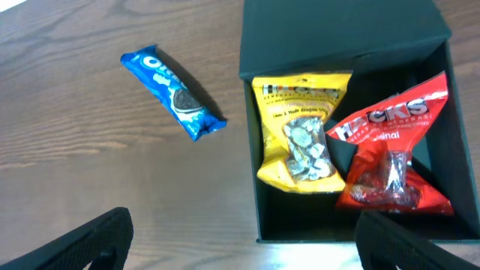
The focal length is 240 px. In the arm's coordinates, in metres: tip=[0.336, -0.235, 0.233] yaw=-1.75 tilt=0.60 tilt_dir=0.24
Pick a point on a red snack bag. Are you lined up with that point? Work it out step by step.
Red snack bag: pixel (385, 127)
Going straight down, the gripper lands at: (284, 180)
Error right in the image ≈ 0.101 m
Error up in the image ≈ 0.055 m
Image right, in the arm's axes = (cos(yaw), sin(yaw)) = (cos(-1.75), sin(-1.75)) = (-0.178, -0.984)
Image up, in the arm's axes = (-sin(yaw), cos(yaw)) = (0.984, -0.178)
Move = error right × image right + error up × image up = 0.101 × (-0.178, -0.984) + 0.055 × (0.984, -0.178) = (0.036, -0.109) m
New position = tip + move = (0.336, -0.235) + (0.036, -0.109) = (0.372, -0.344) m
Length of the move = √(0.036² + (-0.109)²) = 0.115 m
Lined up (within 0.02 m)? 0.115 ≥ 0.02, so no
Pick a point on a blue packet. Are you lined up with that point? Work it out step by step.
Blue packet: pixel (197, 120)
Going straight down, the gripper lands at: (284, 180)
Error right in the image ≈ -0.116 m
Error up in the image ≈ 0.074 m
Image right, in the arm's axes = (cos(yaw), sin(yaw)) = (cos(-1.75), sin(-1.75)) = (-0.178, -0.984)
Image up, in the arm's axes = (-sin(yaw), cos(yaw)) = (0.984, -0.178)
Move = error right × image right + error up × image up = -0.116 × (-0.178, -0.984) + 0.074 × (0.984, -0.178) = (0.093, 0.101) m
New position = tip + move = (0.336, -0.235) + (0.093, 0.101) = (0.429, -0.134) m
Length of the move = √(0.093² + 0.101²) = 0.137 m
Lined up (within 0.02 m)? 0.137 ≥ 0.02, so no
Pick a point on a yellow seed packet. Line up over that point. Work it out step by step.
Yellow seed packet: pixel (298, 98)
Going straight down, the gripper lands at: (284, 180)
Error right in the image ≈ 0.016 m
Error up in the image ≈ 0.091 m
Image right, in the arm's axes = (cos(yaw), sin(yaw)) = (cos(-1.75), sin(-1.75)) = (-0.178, -0.984)
Image up, in the arm's axes = (-sin(yaw), cos(yaw)) = (0.984, -0.178)
Move = error right × image right + error up × image up = 0.016 × (-0.178, -0.984) + 0.091 × (0.984, -0.178) = (0.087, -0.032) m
New position = tip + move = (0.336, -0.235) + (0.087, -0.032) = (0.423, -0.267) m
Length of the move = √(0.087² + (-0.032)²) = 0.093 m
Lined up before moving (within 0.02 m)? 0.093 ≥ 0.02, so no
